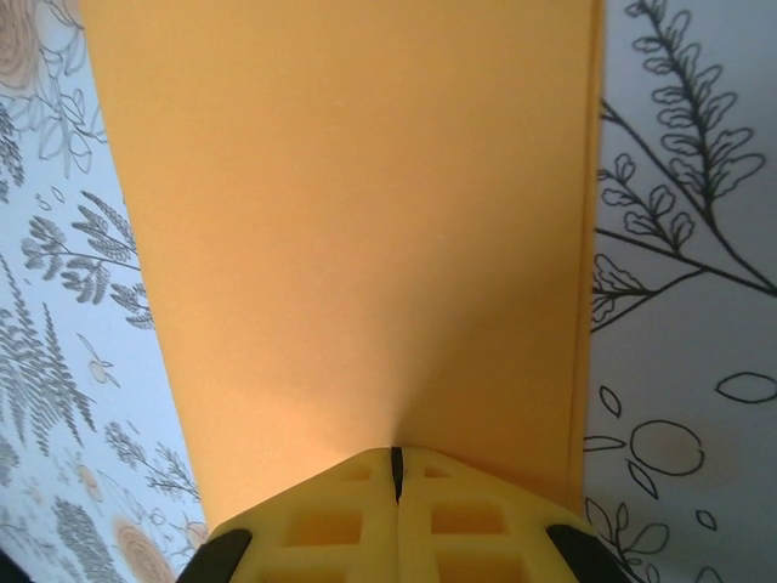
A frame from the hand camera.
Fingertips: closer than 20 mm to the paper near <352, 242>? No.
